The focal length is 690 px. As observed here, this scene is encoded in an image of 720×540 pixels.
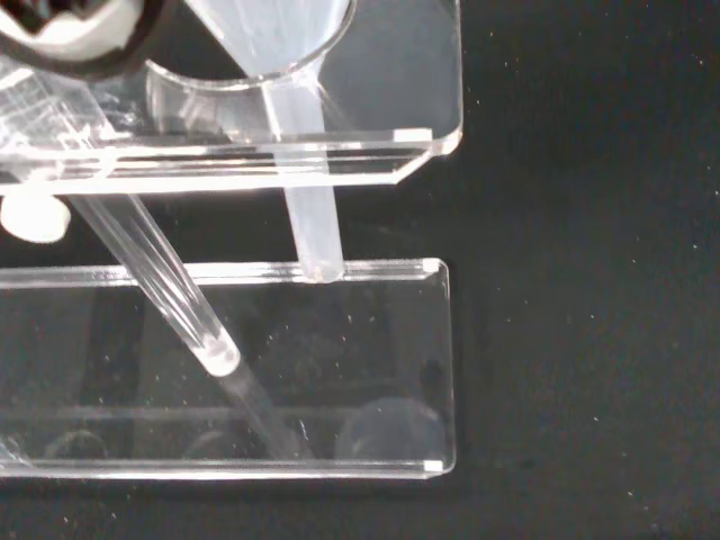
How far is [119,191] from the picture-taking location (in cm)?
12.8

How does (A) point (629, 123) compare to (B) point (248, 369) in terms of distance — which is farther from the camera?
(A) point (629, 123)

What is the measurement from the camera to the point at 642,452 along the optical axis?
0.865ft

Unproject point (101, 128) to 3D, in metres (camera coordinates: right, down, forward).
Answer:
(-0.047, -0.026, 0.125)

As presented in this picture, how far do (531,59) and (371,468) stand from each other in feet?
0.773

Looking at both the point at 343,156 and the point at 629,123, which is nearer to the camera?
the point at 343,156

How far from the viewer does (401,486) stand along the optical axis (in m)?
0.266

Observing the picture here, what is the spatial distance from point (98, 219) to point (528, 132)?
0.745 feet

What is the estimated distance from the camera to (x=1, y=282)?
335 millimetres

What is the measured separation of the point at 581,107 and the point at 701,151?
0.061 m

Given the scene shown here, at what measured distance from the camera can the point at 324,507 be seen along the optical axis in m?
0.265

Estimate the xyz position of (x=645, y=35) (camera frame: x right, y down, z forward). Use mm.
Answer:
(152, -127, 374)

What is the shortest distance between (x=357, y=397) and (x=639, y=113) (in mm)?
203

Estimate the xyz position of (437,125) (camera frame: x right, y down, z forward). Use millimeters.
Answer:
(12, -24, 112)

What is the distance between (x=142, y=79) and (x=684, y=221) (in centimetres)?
26.3

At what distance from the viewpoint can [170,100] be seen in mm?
125

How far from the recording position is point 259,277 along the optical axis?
0.318 m

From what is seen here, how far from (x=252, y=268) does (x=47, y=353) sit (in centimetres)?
9.8

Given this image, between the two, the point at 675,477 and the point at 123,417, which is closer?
the point at 675,477

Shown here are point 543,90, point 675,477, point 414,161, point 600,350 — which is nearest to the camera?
point 414,161

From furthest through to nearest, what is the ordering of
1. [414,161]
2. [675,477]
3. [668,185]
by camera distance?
1. [668,185]
2. [675,477]
3. [414,161]

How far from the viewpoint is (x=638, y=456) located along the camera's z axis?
0.263 meters

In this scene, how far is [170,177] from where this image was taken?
12.4cm
